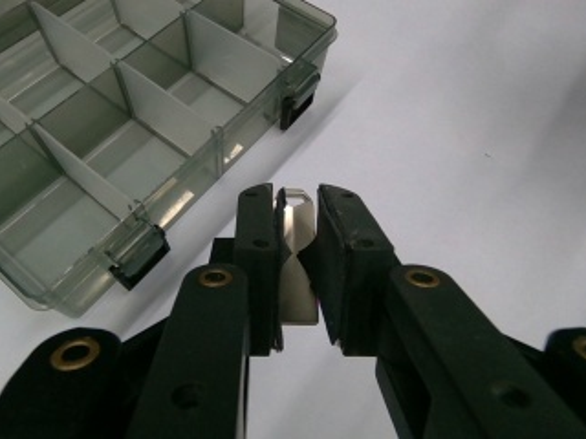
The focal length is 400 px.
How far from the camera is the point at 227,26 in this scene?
24.1cm

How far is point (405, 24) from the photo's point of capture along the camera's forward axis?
0.923 ft

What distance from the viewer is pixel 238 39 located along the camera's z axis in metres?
0.194

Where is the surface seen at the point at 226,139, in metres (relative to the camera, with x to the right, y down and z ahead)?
(-0.031, -0.037, 0.181)

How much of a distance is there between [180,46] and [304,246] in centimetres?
16.6

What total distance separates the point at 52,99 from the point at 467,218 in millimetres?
238

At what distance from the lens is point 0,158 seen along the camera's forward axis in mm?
158

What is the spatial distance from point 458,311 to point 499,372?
1.2 cm

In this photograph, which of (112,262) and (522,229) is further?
(522,229)

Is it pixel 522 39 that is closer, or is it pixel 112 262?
pixel 112 262

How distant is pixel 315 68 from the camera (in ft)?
0.678

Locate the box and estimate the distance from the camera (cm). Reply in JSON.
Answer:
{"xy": [99, 117], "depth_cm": 19.4}

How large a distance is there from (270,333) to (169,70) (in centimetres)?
18.7

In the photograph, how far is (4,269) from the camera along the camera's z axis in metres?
0.138

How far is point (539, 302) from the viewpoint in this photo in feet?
0.656

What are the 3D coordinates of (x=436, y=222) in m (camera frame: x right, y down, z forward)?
(0.075, 0.001, 0.213)

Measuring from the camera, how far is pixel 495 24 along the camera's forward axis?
0.292m

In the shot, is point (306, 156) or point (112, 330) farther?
point (306, 156)
